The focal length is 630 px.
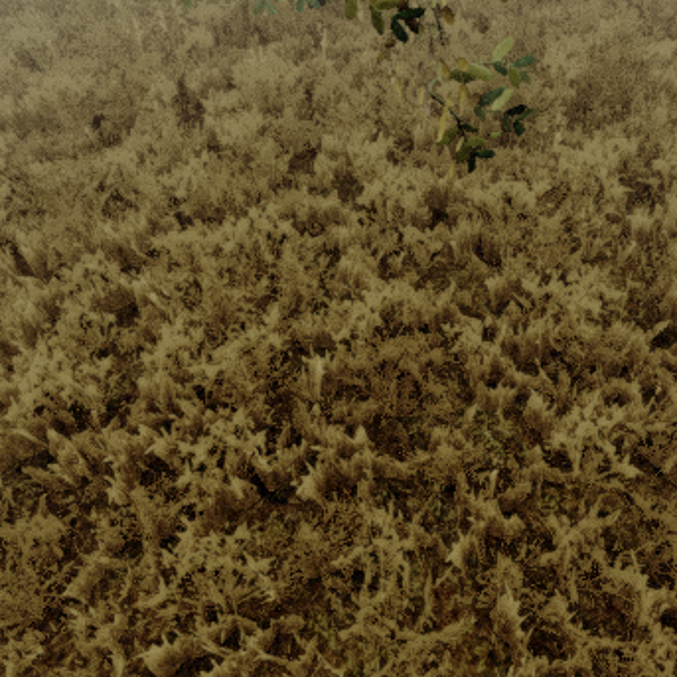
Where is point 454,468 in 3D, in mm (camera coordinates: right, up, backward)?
(700, -752, -3835)

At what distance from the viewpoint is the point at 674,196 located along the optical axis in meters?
4.89

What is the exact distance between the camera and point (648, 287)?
4.78 m

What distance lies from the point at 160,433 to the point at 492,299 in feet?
8.32

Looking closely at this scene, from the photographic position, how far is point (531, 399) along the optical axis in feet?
13.2

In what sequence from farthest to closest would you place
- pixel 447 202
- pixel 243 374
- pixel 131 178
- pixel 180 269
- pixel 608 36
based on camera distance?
pixel 608 36 → pixel 131 178 → pixel 447 202 → pixel 180 269 → pixel 243 374

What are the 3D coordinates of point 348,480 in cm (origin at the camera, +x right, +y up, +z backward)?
(7, -84, -395)

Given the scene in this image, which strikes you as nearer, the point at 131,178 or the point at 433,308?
the point at 433,308

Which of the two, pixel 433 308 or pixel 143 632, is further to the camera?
pixel 433 308

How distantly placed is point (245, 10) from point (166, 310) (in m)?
4.61

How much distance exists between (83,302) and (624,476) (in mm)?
3922

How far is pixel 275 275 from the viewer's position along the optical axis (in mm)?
5041

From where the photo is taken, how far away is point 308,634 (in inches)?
140

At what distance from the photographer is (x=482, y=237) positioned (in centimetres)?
503

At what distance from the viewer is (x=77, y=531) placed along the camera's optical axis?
407 cm

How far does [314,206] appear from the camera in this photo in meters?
5.39

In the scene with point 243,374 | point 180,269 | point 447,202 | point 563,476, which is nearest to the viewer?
point 563,476

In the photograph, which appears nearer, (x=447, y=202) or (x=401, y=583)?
(x=401, y=583)

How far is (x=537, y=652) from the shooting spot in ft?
11.0

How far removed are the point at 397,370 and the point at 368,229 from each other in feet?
5.97

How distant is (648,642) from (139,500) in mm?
2691

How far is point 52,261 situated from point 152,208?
975 mm

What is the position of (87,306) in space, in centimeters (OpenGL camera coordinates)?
(-188, 27, -487)
